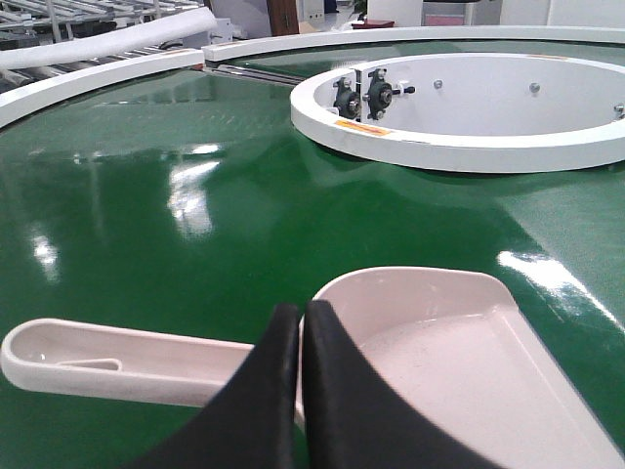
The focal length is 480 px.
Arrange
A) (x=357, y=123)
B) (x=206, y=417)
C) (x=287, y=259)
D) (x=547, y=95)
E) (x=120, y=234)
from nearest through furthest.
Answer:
(x=206, y=417) → (x=287, y=259) → (x=120, y=234) → (x=357, y=123) → (x=547, y=95)

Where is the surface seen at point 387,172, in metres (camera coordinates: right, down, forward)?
(0.106, -0.052, 0.587)

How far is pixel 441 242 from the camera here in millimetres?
438

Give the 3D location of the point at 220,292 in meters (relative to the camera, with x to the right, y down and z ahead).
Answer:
(-0.064, 0.062, 0.386)

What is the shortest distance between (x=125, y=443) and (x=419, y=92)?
96.2cm

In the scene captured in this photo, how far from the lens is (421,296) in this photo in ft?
1.070

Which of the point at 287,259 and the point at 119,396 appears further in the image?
the point at 287,259

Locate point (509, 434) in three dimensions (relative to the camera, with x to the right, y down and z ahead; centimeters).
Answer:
(11.1, 11.6, 25.7)

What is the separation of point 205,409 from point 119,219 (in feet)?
1.560

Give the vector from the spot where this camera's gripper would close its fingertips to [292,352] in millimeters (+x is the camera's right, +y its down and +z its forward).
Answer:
(-2, -4, -30)

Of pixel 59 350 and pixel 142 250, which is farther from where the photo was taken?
pixel 142 250

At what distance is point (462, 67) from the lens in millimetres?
1052

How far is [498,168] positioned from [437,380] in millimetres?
336

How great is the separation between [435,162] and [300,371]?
503mm

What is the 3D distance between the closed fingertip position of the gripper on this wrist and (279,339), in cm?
2.7

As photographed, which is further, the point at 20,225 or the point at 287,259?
the point at 20,225

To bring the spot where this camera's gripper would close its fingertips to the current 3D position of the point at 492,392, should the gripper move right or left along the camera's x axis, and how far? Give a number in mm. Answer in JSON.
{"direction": "right", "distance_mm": 111}

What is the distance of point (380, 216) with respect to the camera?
0.489 metres

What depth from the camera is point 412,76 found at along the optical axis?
3.459ft

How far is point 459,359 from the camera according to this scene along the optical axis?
0.998ft

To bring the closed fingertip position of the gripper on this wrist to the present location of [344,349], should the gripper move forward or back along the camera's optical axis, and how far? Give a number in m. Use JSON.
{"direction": "back", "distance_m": 0.029}

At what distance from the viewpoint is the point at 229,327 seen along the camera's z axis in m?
0.349

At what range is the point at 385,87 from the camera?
1.008 m

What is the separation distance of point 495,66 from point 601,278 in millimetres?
776

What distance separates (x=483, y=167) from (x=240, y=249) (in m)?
0.301

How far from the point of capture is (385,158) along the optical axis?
1.963ft

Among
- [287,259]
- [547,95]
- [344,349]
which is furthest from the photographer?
[547,95]
